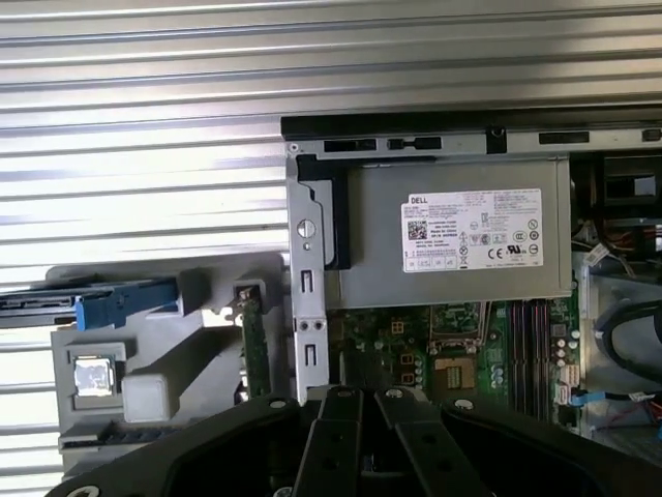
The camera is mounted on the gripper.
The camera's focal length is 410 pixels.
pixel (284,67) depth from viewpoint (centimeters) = 36.6
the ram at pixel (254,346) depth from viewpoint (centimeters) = 31.7
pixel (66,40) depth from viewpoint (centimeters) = 36.4
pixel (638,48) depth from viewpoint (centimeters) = 36.5
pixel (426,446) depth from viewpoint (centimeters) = 8.7
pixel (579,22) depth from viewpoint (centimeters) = 36.4
